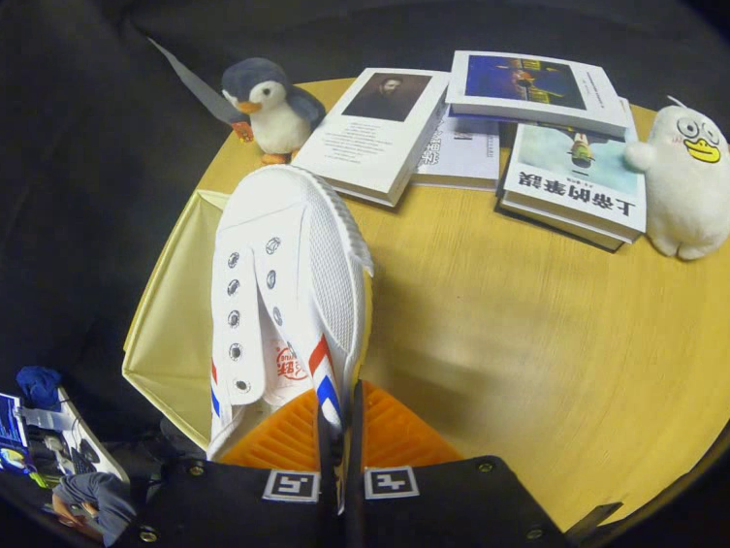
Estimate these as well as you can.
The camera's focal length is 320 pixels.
deeper of the storage box at 175,306 and the white canvas shoe at 284,286 - The storage box
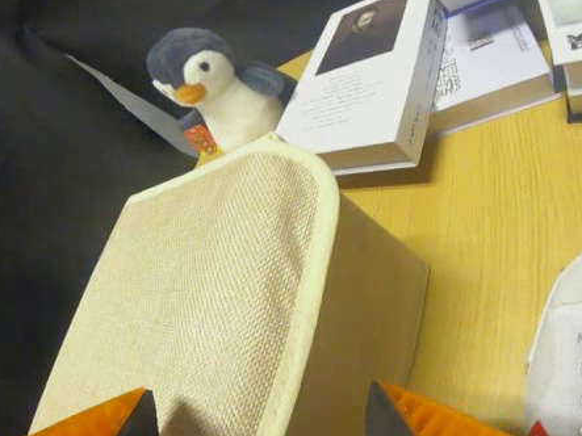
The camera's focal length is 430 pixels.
deeper of the plush penguin at 213,88 and the storage box at 326,418 - The plush penguin
